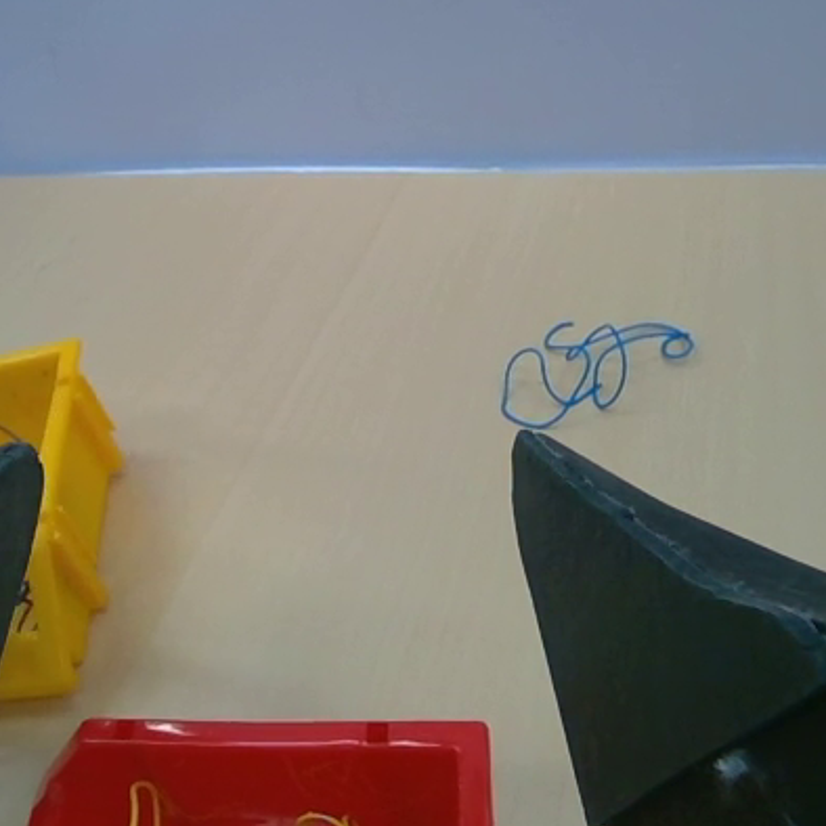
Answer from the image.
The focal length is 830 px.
Prompt: From which side should air be blown at the red tray at pixel <235, 785> to move it away from the photo's middle, left or right?
Response: right

Prompt: Would the red tray at pixel <235, 785> have to move leftward in the picture to reach its centre?
Response: no

